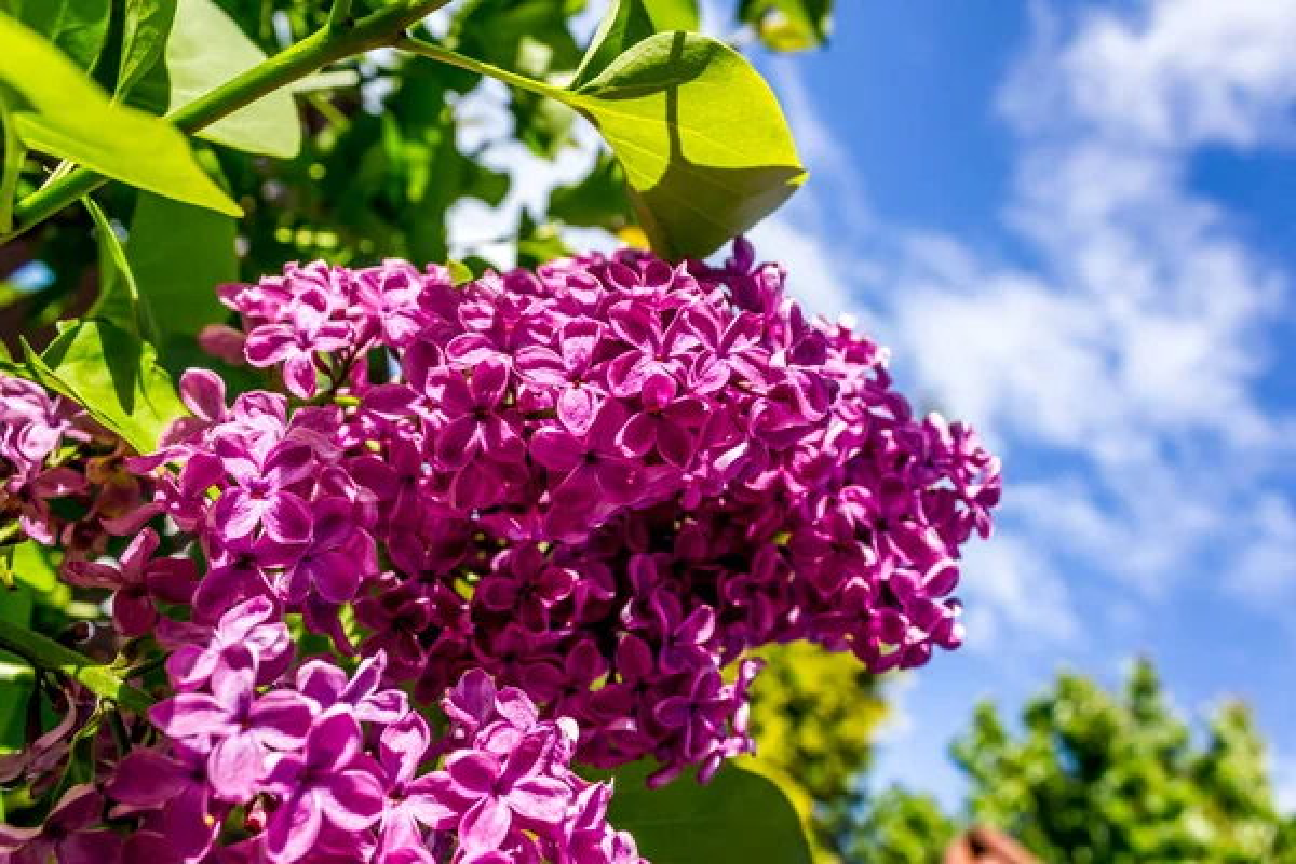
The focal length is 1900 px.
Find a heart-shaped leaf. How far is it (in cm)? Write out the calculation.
Pixel: (694, 139)
Edge pixels: (629, 50), (752, 225)
Size in pixels = √((752 - 629)² + (225 - 50)²) = 214 px
True size ≈ 4.0 cm
Depth = focal length · true size / size in pixels = 1900 · 4.0 / 214 = 35.5 cm
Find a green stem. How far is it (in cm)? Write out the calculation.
Pixel: (480, 68)
Edge pixels: (396, 42), (567, 96)
Size in pixels = √((567 - 396)² + (96 - 42)²) = 179 px
True size ≈ 3.1 cm
Depth = focal length · true size / size in pixels = 1900 · 3.1 / 179 = 32.9 cm
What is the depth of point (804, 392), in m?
0.334
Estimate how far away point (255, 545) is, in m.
0.301
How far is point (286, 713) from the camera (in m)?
0.275
